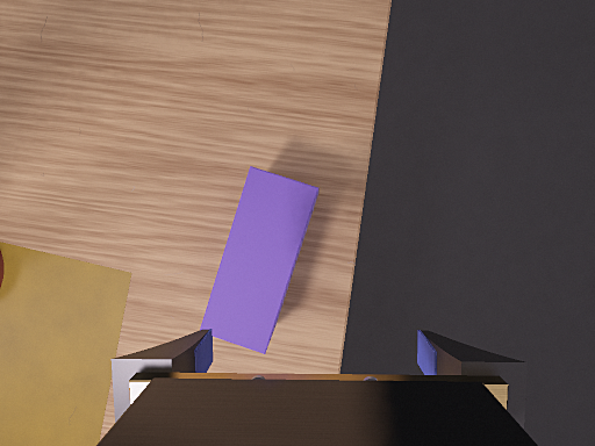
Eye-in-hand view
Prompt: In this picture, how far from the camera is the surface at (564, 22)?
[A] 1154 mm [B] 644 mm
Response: [A]

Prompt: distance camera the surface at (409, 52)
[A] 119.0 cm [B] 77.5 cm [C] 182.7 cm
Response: [A]

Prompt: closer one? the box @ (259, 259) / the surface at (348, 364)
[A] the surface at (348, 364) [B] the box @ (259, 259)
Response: [B]

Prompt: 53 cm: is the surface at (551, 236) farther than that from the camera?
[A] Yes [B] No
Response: [A]

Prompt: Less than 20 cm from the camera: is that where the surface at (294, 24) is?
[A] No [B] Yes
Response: [A]

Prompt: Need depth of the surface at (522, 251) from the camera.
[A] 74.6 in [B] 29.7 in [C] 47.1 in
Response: [C]

